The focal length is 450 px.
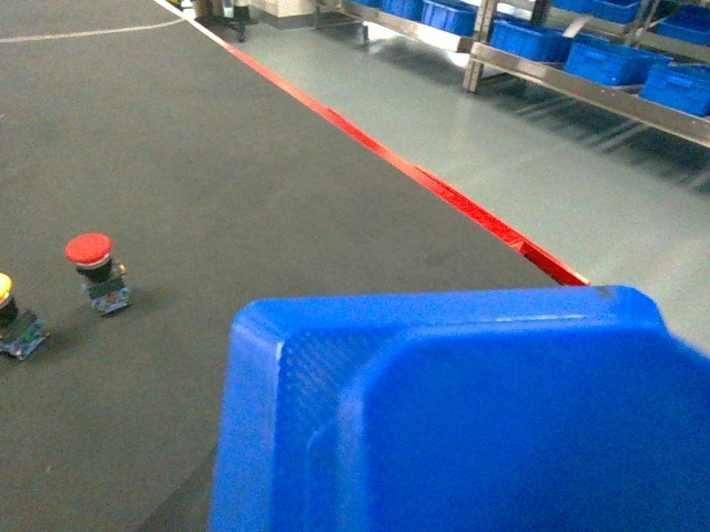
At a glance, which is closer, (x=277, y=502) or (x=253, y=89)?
(x=277, y=502)

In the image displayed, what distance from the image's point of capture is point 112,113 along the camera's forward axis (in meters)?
0.809

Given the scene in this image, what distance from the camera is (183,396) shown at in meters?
0.389

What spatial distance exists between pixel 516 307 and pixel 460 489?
0.102 ft

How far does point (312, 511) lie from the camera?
0.199ft

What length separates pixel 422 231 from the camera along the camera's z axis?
59.6cm

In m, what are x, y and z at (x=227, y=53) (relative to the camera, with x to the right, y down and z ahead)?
(-0.334, -0.540, 1.082)

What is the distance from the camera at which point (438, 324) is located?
70 millimetres

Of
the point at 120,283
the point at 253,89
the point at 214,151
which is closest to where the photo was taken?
the point at 120,283

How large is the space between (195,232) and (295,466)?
54.7 centimetres

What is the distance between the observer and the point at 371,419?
5.8 cm

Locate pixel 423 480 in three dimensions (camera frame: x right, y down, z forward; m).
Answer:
(0.008, 0.030, 0.066)

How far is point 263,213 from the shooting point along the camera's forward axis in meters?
0.604

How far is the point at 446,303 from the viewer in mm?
78

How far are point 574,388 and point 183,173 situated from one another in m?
0.694

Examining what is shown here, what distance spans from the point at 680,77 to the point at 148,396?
275.4 cm

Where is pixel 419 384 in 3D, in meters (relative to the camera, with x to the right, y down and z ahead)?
(0.008, 0.015, 0.064)

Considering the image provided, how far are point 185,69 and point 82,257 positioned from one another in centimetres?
75.7

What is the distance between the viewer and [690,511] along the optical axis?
0.075m

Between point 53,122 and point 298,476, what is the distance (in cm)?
93.3

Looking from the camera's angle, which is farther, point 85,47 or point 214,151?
point 85,47

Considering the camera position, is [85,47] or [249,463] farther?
[85,47]

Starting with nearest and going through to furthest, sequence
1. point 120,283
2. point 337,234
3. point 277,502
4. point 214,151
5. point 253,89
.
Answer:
point 277,502, point 120,283, point 337,234, point 214,151, point 253,89
